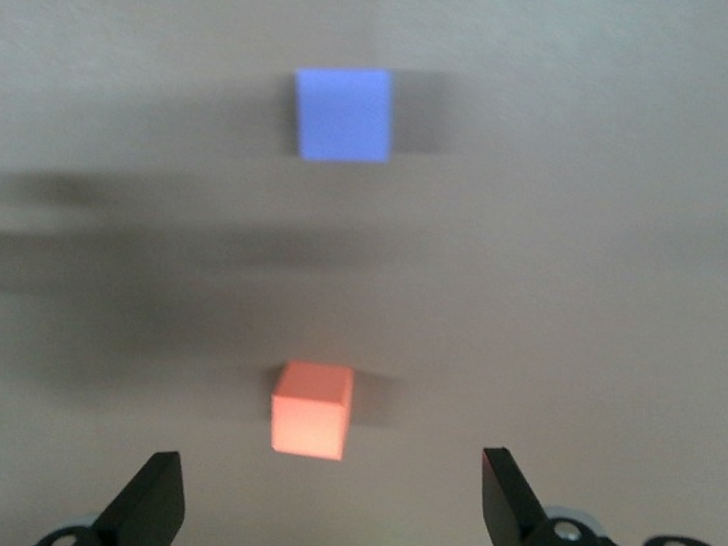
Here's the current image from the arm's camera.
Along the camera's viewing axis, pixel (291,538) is 23.5 inches out.
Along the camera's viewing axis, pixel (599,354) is 18.0 inches out.
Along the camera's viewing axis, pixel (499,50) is 14.5 inches out.
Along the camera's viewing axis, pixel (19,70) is 16.3 inches out.
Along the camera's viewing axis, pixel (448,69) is 14.9 inches out.
